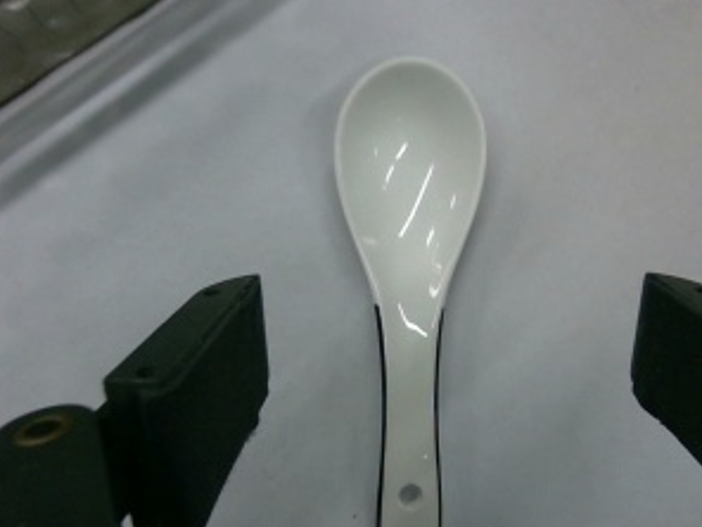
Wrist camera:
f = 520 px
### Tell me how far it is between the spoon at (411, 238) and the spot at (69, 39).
~111 millimetres

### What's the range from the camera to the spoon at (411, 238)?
~151 millimetres

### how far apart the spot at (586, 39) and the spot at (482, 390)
~118 millimetres

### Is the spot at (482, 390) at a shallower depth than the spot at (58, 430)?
no

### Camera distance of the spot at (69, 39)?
~152 millimetres

